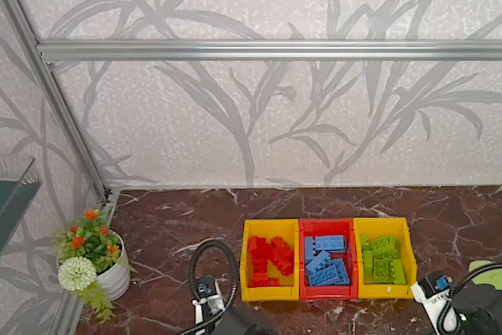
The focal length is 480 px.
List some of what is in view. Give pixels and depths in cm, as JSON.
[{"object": "green lego long", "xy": [377, 269], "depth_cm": 104.4}, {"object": "blue lego near bins", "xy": [322, 243], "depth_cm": 108.5}, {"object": "red lego", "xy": [262, 252], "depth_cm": 104.0}, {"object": "blue lego tilted", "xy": [324, 270], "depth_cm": 103.3}, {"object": "red middle bin", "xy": [310, 228], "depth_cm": 111.2}]
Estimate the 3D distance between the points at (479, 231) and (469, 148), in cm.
20.9
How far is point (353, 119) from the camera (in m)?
1.120
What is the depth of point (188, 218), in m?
1.178
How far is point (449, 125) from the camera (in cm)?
113.8
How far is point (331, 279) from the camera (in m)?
1.010
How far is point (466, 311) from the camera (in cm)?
57.0
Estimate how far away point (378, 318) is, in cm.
99.8
